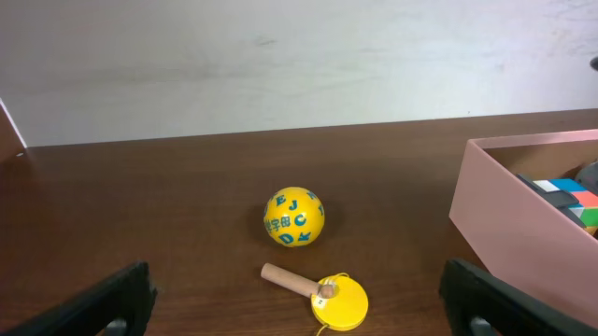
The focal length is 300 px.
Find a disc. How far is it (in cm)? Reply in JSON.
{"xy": [339, 311], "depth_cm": 25.6}
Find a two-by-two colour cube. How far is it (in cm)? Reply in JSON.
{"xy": [584, 210], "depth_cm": 28.8}
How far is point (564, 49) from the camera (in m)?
0.573
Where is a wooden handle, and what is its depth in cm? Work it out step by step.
Position in the image: (306, 287)
Opposite edges: (261, 269), (318, 292)
Span in the image = sqrt((318 - 261)^2 + (292 - 269)^2) = 61 px
True span: about 5.8 cm
Depth = focal length * true span / span in the image = 300 * 5.8 / 61 = 28.5 cm
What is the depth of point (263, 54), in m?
0.558
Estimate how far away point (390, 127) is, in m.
0.611
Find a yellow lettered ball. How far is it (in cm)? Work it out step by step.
Position in the image: (293, 213)
Opposite edges: (264, 217), (323, 217)
Span in the image = 323 - 264 = 59 px
True span: about 6.1 cm
Depth = focal length * true span / span in the image = 300 * 6.1 / 59 = 31.0 cm
